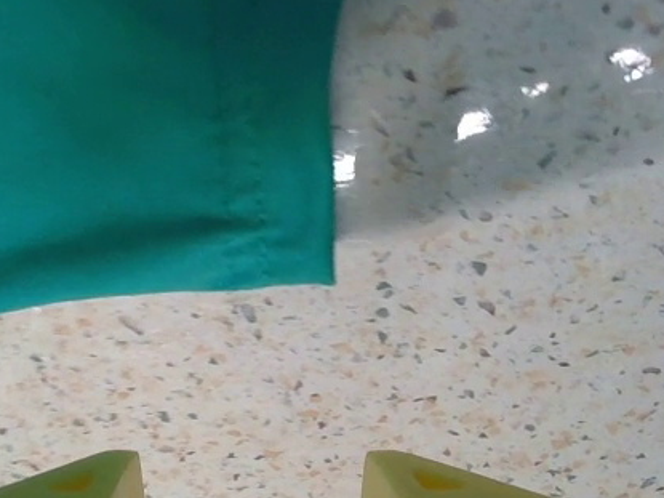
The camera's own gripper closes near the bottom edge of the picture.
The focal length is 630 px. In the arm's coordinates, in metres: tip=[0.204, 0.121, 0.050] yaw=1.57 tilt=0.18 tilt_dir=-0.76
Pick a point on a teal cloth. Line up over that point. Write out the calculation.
Teal cloth: pixel (28, 80)
Spot straight below the gripper: (275, 301)
Gap right in the picture ≈ -0.043 m
Gap up in the picture ≈ 0.046 m
Picture right, in the arm's axes = (cos(yaw), sin(yaw)) = (cos(1.57), sin(1.57)) = (0.001, 1.000)
Picture up, in the arm's axes = (-sin(yaw), cos(yaw)) = (-1.000, 0.001)
Move = gap right × picture right + gap up × picture up = -0.043 × (0.001, 1.000) + 0.046 × (-1.000, 0.001) = (-0.046, -0.043) m
Target = tip + move = (0.204, 0.121) + (-0.046, -0.043) = (0.158, 0.078) m
Distance to move = √((-0.046)² + (-0.043)²) = 0.063 m
Lined up to begin with (within 0.02 m)? 0.063 ≥ 0.02, so no
